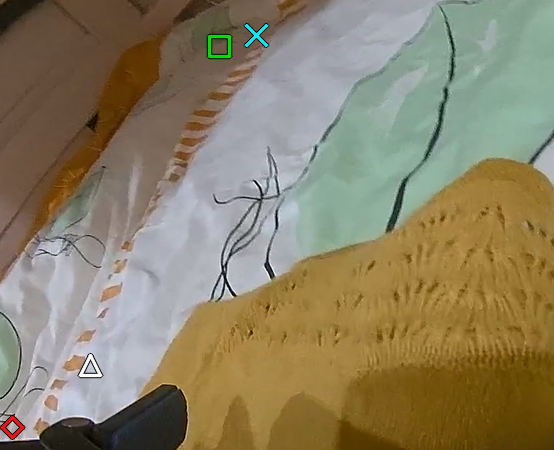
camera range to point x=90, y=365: 44.3 centimeters
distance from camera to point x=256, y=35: 90.5 centimeters
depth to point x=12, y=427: 53.9 centimeters
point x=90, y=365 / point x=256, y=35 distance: 67.3 centimeters
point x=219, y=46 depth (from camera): 94.0 centimeters
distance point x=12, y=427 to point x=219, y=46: 73.6 centimeters
